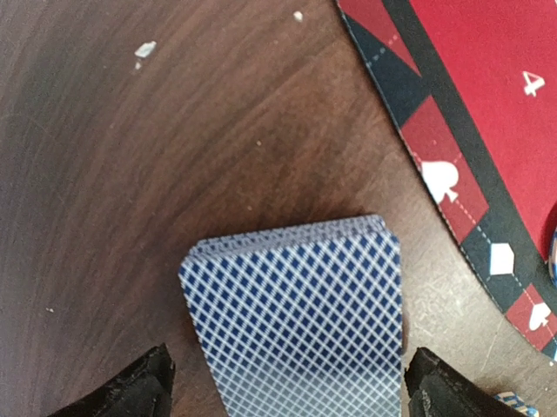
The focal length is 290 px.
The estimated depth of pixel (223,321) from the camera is 82 millimetres.
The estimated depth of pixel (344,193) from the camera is 91 millimetres.
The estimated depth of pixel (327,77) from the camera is 84 millimetres.
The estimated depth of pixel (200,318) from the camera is 82 millimetres.
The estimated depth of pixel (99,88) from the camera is 89 millimetres.
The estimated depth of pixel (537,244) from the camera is 86 millimetres.
